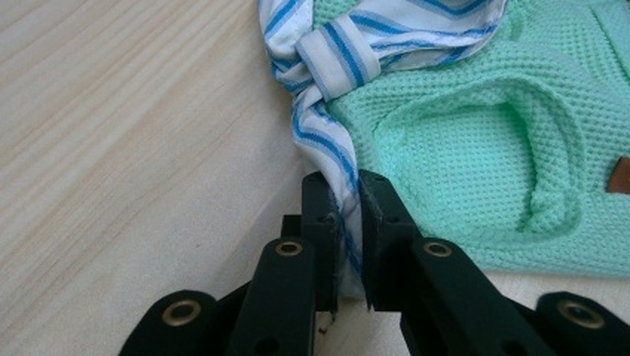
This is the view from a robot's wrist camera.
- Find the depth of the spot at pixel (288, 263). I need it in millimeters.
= 66
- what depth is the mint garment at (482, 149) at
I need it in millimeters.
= 110
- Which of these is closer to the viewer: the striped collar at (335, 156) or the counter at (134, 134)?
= striped collar
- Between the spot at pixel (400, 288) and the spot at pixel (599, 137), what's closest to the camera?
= spot at pixel (400, 288)
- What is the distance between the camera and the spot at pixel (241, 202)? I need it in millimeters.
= 114
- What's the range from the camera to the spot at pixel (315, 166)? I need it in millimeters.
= 101
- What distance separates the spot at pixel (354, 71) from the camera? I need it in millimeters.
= 118
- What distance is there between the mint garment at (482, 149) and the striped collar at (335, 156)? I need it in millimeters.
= 55
